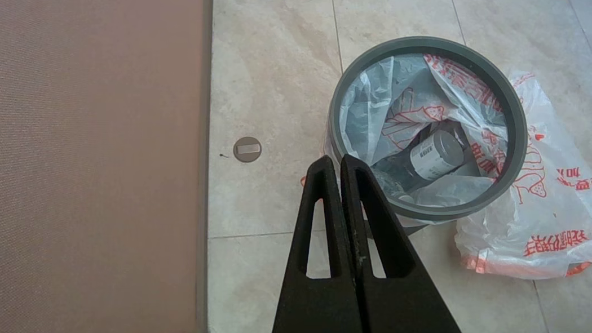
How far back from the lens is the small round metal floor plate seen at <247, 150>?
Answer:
76.9 centimetres.
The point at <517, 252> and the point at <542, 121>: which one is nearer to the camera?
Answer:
The point at <517, 252>.
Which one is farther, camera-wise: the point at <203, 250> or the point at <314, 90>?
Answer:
The point at <314, 90>.
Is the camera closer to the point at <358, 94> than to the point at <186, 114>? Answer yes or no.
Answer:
Yes.
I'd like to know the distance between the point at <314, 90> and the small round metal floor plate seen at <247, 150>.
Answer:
21.2 centimetres.
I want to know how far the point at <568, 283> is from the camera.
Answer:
67.2 centimetres.
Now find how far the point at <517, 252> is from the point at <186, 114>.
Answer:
59.5 centimetres.
